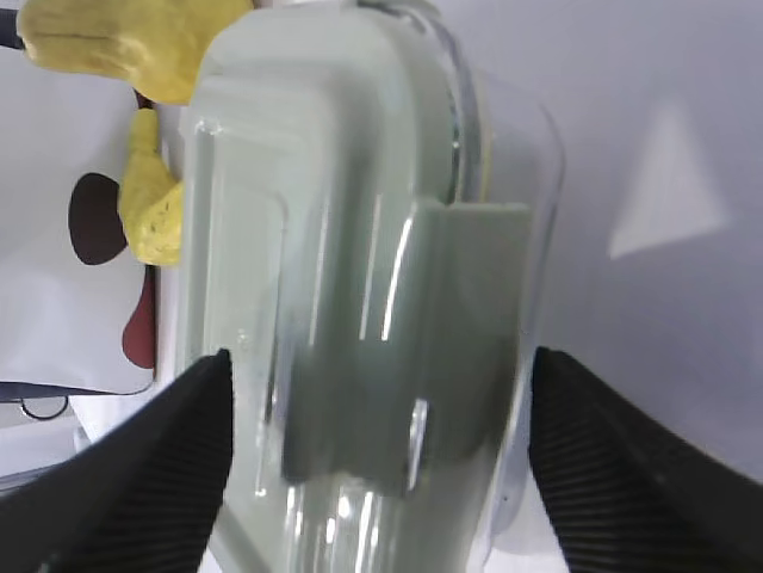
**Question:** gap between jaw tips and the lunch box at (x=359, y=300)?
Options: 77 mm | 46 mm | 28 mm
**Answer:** 28 mm

